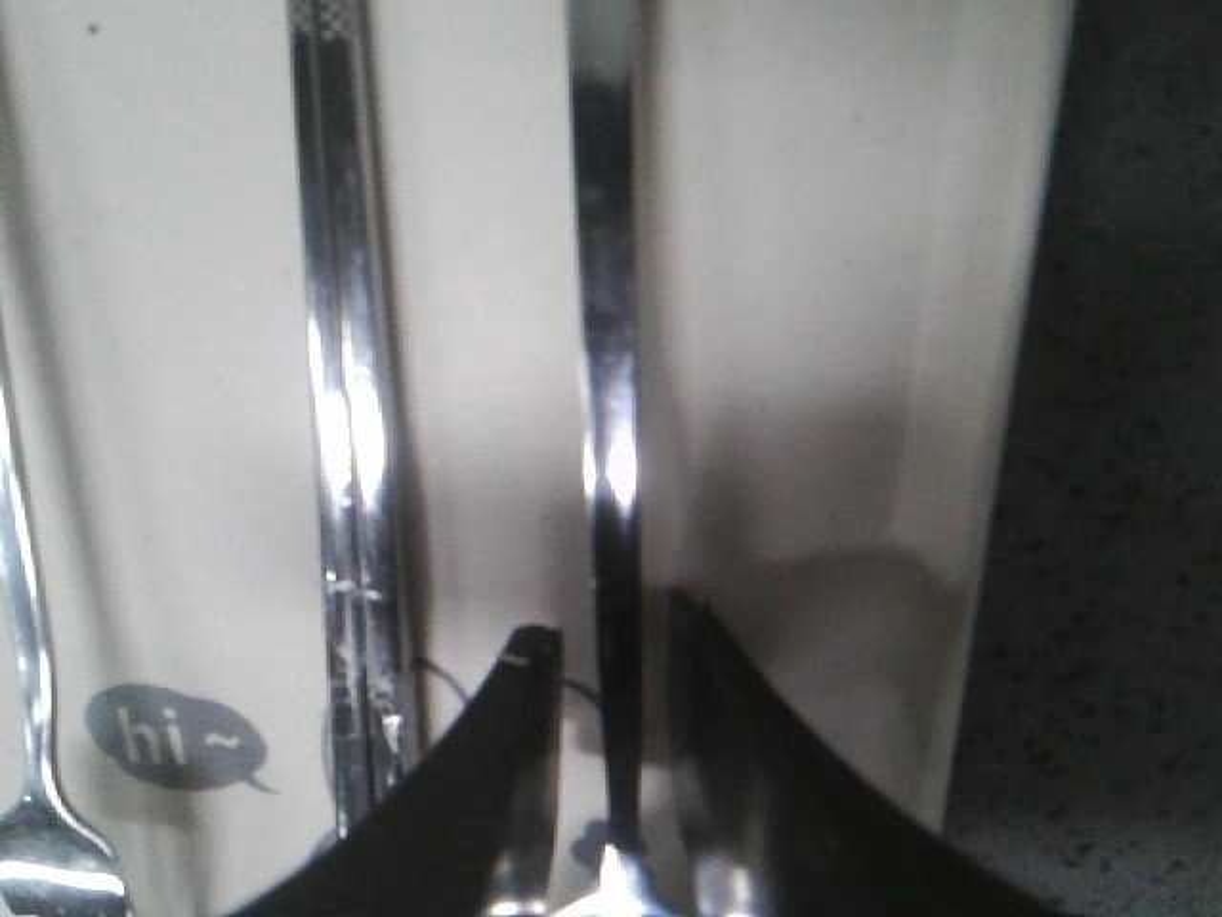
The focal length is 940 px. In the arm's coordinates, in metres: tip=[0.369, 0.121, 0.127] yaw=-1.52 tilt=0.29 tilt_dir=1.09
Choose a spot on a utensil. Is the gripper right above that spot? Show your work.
Utensil: pixel (617, 300)
Going straight down, the gripper lands at: (645, 662)
Offset right in the picture: about -0.002 m
Offset up in the picture: about 0.047 m
Picture right, in the arm's axes = (cos(yaw), sin(yaw)) = (cos(-1.52), sin(-1.52)) = (0.051, -0.999)
Picture up, in the arm's axes = (-sin(yaw), cos(yaw)) = (0.999, 0.051)
Move = offset right * picture right + offset up * picture up = -0.002 * (0.051, -0.999) + 0.047 * (0.999, 0.051) = (0.047, 0.004) m
New position = tip + move = (0.369, 0.121) + (0.047, 0.004) = (0.416, 0.125) m
Distance to move = sqrt(0.047^2 + 0.004^2) = 0.047 m
Lined up (within 0.02 m)? 0.047 >= 0.02, so no
